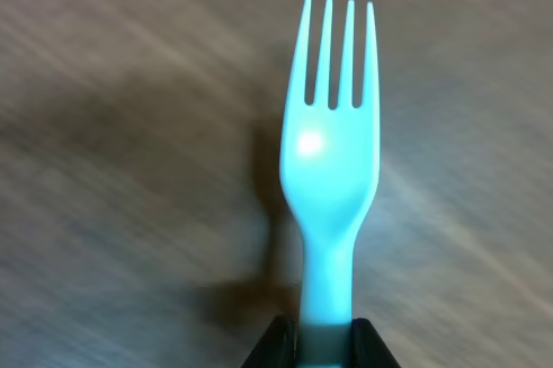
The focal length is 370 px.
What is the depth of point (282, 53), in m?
0.118
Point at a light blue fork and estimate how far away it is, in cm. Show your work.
Position in the image: (330, 137)
Edge pixels: (287, 201), (371, 201)
Span in pixels = 371 - 287 = 84 px
Real span ≈ 2.0 cm
Distance from the camera = focal length · real span / span in pixels = 370 · 2.0 / 84 = 8.8 cm
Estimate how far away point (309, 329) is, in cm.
8.4
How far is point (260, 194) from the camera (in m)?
0.117
